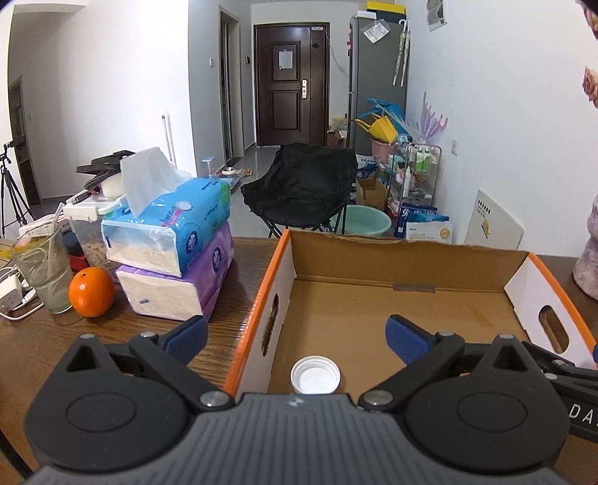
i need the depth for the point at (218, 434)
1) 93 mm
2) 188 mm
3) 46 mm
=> 3
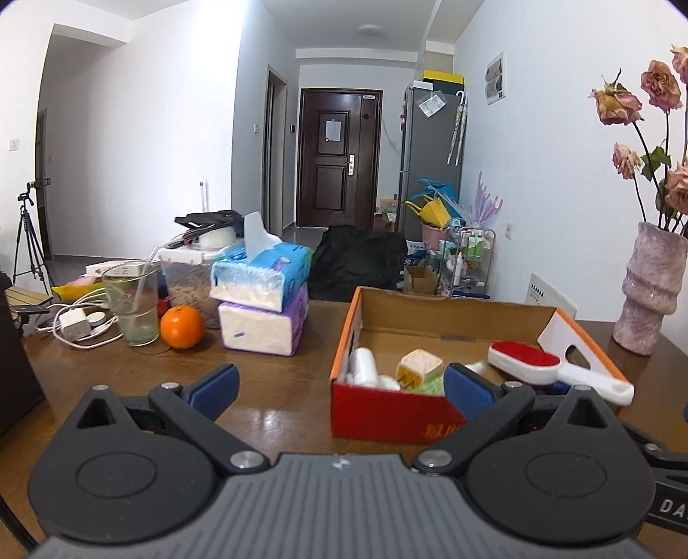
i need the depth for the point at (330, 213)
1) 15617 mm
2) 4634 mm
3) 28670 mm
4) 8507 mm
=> 2
